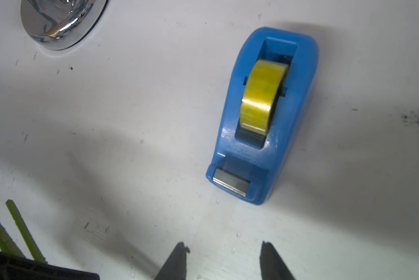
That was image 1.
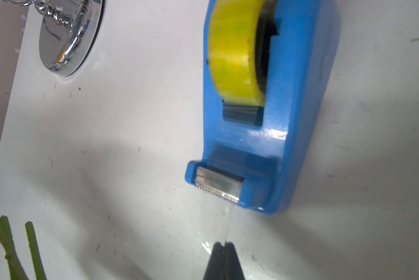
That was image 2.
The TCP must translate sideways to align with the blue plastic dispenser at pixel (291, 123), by 1.1 in to the right.
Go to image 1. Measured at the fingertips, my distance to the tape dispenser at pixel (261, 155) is 2.6 in.
